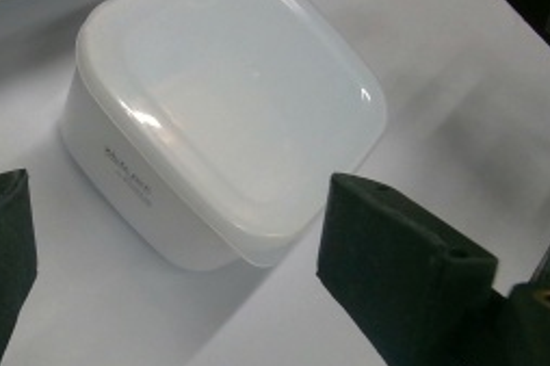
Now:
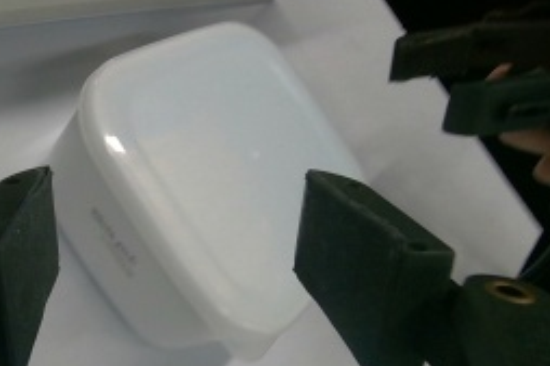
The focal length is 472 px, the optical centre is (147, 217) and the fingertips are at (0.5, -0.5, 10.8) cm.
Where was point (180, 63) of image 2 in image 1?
[172, 0]
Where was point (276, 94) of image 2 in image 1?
[275, 12]
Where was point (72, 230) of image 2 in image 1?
[88, 166]
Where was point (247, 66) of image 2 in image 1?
out of view
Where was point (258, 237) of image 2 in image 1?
[271, 151]
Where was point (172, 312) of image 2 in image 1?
[192, 233]
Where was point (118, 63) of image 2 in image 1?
[109, 11]
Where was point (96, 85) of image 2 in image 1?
[89, 32]
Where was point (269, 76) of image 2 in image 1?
out of view
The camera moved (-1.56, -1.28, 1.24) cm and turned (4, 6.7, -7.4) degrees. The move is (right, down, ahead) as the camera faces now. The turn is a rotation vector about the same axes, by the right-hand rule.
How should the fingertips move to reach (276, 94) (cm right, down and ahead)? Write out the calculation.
Match in image 1: (275, 12)
Lens distortion: small
Corrected for the turn = (275, 12) rotated by (-4, -6.7, 7.4) degrees = (237, 68)
Disparity in x = 237 - 276 = -39 px
Pixels from centre = 237 - 147 = 90 px
Depth = (focal length * move right - pixels from centre * move ahead) / disparity = (472 * (-1.56) - 90 * 1.24) / (-39) = (-736.32 - 111.6) / (-39) = -847.92 / (-39) = 21.7 cm
Right of the camera = (x - centre x) * depth / focal length = (276 - 147) * 21.7 / 472 = 5.9 cm
Down from the camera = (y - centre y) * depth / focal length = (94 - 217) * 21.7 / 472 = -5.7 cm
Offset = (right, down, depth) - fingertips = (5.9, -5.7, 21.7) - (0.5, -0.5, 10.8) = (5.4, -5.2, 10.9) cm
Between the fingers? no
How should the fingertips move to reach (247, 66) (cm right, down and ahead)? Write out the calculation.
Match in image 1: out of view, so can't triangulate
Estimated depth ~ 20.5 cm
Right of the camera = (x - centre x) * depth / focal length = (247 - 147) * 20.5 / 472 = 4.3 cm
Down from the camera = (y - centre y) * depth / focal length = (66 - 217) * 20.5 / 472 = -6.6 cm
Offset = (right, down, depth) - fingertips = (4.3, -6.6, 20.5) - (0.5, -0.5, 10.8) = (3.8, -6.1, 9.7) cm
Between the fingers? no
